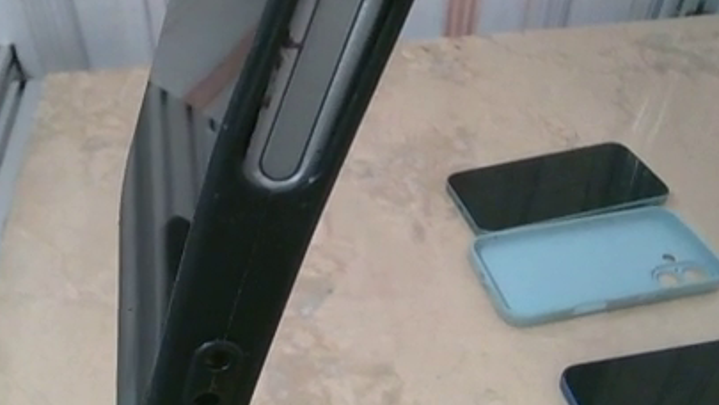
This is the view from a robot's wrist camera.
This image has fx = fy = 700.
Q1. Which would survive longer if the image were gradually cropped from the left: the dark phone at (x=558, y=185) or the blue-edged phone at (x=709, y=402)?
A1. the blue-edged phone

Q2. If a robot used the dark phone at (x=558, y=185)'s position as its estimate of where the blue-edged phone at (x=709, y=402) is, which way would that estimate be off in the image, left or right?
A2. left

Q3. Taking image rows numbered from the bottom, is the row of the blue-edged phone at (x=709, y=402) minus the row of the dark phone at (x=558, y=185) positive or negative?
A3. negative

